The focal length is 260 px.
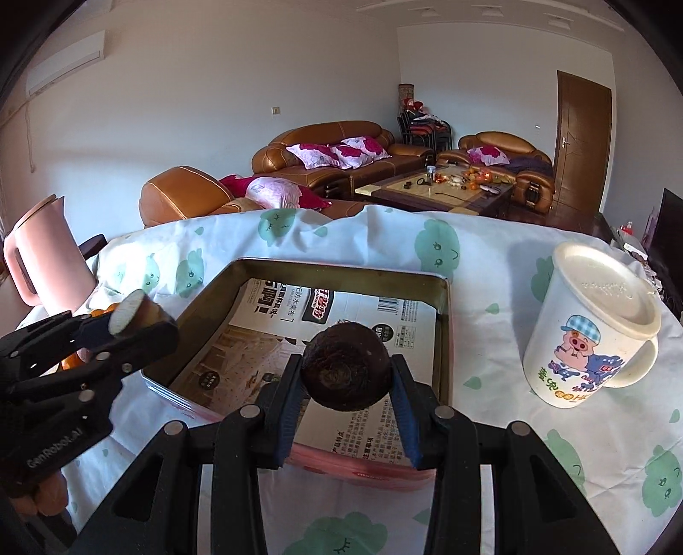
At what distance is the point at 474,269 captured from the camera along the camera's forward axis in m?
0.223

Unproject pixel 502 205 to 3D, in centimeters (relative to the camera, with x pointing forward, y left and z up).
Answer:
(164.4, -119.8, 67.1)

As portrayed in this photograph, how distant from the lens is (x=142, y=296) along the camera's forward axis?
0.366ft

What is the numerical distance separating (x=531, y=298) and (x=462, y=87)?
4371mm

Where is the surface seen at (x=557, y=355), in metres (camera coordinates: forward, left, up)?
(0.124, -0.138, -0.039)

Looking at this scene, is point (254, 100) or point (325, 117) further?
point (325, 117)

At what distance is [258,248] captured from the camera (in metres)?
0.271

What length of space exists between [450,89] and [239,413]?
180.97 inches

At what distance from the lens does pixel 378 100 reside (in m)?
3.162

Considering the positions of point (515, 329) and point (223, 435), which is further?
point (515, 329)

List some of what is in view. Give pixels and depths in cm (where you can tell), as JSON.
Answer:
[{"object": "dark brown round fruit", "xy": [346, 372], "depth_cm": 10.3}, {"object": "lidded mug", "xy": [588, 337]}, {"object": "paper-lined tin", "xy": [337, 268], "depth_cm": 22.2}]

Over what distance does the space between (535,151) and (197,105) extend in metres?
3.995

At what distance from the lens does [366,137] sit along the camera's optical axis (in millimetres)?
2710

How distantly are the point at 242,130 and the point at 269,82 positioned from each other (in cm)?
65.3

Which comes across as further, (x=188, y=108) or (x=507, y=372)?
(x=188, y=108)

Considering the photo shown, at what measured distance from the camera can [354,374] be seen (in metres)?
0.103

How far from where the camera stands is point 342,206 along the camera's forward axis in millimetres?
1503

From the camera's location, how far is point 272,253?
25.9 cm
